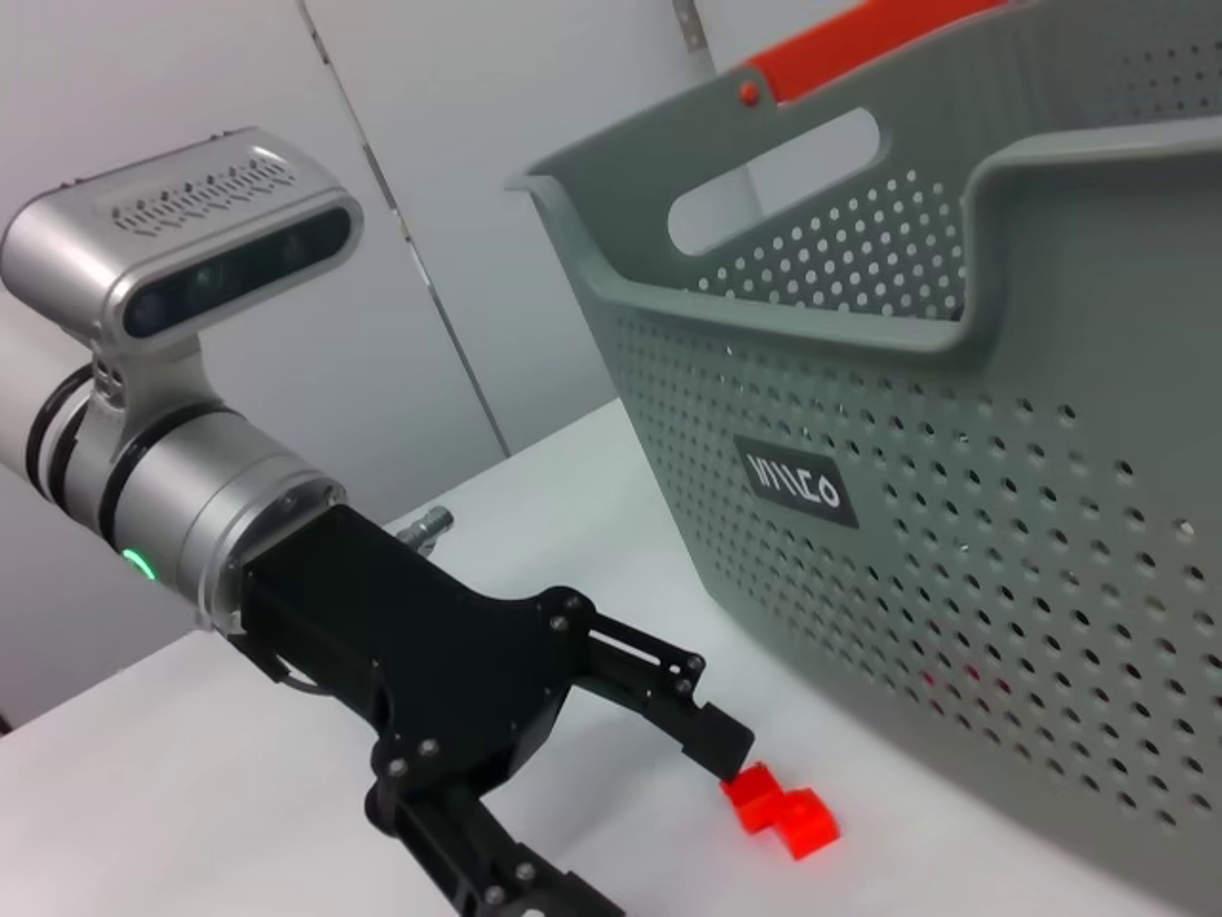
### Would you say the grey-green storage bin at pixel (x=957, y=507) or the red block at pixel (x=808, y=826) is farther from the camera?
red block

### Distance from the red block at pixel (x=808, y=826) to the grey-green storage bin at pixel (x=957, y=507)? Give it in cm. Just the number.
13.2

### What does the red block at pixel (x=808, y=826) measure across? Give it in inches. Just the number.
0.6

